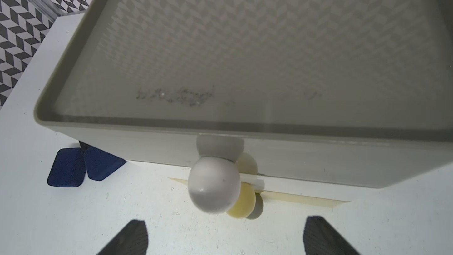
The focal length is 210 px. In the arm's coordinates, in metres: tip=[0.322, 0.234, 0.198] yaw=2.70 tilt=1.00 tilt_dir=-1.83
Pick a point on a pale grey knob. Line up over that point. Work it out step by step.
Pale grey knob: at (214, 188)
Spot straight below the gripper: (257, 229)
Gap right in the image: about -0.004 m
Gap up in the image: about 0.015 m
Image right, in the arm's axes = (cos(yaw), sin(yaw)) = (cos(2.70), sin(2.70)) = (-0.904, 0.427)
Image up, in the arm's axes = (-sin(yaw), cos(yaw)) = (-0.427, -0.904)
Move = gap right * image right + gap up * image up = -0.004 * (-0.904, 0.427) + 0.015 * (-0.427, -0.904) = (-0.003, -0.015) m
Goal = tip + move = (0.322, 0.234) + (-0.003, -0.015) = (0.319, 0.219) m
Length of the move = sqrt((-0.003)^2 + (-0.015)^2) = 0.015 m
Lined up to begin with (within 0.02 m)? 0.015 < 0.02, so yes
